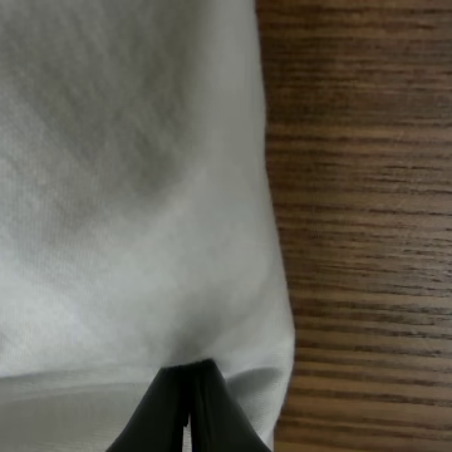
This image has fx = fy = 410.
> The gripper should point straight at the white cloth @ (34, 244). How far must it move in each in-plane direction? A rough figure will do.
left by 0.03 m, up by 0.03 m
